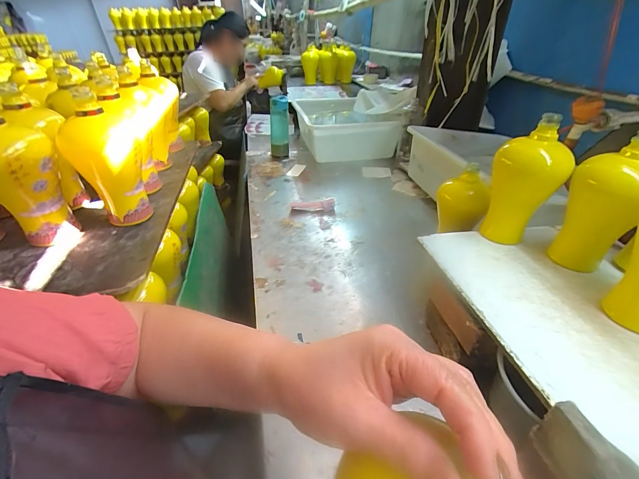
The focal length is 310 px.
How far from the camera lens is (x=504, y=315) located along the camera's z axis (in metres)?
0.412

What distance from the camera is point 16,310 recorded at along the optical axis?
0.718 ft

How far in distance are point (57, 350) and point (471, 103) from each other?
1181 millimetres

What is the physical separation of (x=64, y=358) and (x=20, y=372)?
3.3cm

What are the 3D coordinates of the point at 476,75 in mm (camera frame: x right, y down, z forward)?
(439, -459, 873)

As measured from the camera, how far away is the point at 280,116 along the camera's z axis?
110.5cm

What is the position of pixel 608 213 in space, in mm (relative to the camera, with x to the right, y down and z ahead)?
(400, -36, 432)

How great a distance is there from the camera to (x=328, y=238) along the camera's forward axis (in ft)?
2.514

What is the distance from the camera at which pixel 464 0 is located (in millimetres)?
775

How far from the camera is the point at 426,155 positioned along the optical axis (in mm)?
922

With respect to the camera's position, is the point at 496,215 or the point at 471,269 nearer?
the point at 471,269

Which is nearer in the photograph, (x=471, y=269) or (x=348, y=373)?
(x=348, y=373)

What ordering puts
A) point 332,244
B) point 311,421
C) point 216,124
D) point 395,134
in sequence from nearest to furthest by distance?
point 311,421 → point 332,244 → point 395,134 → point 216,124

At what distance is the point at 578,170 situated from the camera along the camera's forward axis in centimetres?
46.2

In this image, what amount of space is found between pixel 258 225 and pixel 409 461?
701mm

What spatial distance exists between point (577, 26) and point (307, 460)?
1218 mm

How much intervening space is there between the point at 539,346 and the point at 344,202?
636mm

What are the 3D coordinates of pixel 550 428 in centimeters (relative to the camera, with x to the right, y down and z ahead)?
(21.4, 17.6, 29.0)

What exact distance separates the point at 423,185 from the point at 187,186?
0.684 metres

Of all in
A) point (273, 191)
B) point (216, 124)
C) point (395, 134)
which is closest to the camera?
point (273, 191)

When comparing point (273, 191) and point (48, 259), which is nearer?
point (48, 259)

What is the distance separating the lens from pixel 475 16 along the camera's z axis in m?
0.807

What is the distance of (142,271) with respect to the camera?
433 mm
